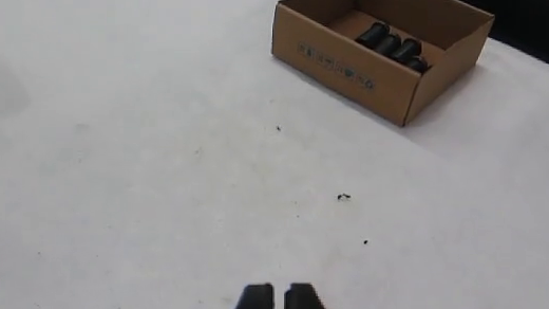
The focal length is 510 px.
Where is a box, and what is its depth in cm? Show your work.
Position in the image: (339, 61)
Edges: (281, 1), (462, 77)
Span in the image = √((462 - 281)² + (77 - 1)²) = 196 px
True span ≈ 18.7 cm
Depth = focal length · true span / span in the image = 510 · 18.7 / 196 = 48.7 cm
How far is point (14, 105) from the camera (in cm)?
41.6
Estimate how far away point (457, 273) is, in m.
0.338
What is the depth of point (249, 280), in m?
0.318
